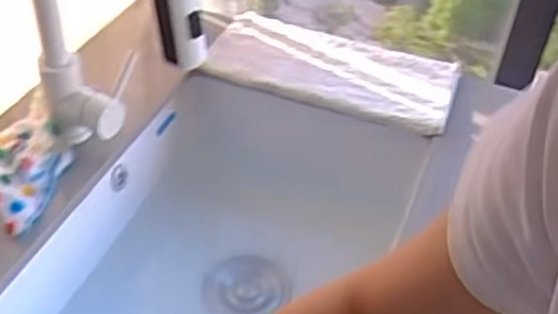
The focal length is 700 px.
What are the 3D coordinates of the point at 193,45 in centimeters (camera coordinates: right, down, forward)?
(-7.3, -9.5, 60.4)

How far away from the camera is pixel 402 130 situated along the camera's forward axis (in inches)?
33.43

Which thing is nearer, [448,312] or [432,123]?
[448,312]

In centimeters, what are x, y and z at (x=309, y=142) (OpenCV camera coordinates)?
(4.0, -1.8, 90.8)

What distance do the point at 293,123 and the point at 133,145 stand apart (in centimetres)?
20.3

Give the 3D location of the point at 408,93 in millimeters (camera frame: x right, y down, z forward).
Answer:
(165, -80, 883)

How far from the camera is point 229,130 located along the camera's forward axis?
921mm

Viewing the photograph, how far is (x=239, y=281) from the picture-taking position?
855 mm

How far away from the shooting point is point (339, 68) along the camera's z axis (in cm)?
91.9

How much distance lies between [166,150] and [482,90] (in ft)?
1.348

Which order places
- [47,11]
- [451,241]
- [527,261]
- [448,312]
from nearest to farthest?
1. [527,261]
2. [451,241]
3. [448,312]
4. [47,11]

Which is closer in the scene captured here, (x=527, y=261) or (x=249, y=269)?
(x=527, y=261)

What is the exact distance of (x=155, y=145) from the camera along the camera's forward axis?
893 millimetres

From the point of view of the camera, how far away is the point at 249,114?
0.911 meters

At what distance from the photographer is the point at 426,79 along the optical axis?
0.908 m

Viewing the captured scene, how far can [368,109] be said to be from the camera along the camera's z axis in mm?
869

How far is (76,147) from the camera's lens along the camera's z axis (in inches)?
30.89

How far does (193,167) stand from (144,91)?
0.124m

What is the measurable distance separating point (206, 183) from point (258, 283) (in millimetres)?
166

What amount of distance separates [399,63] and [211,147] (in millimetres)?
272

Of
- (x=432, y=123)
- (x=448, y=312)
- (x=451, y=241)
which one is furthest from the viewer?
(x=432, y=123)

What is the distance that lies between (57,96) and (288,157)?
1.020 feet

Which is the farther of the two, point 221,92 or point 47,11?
point 221,92
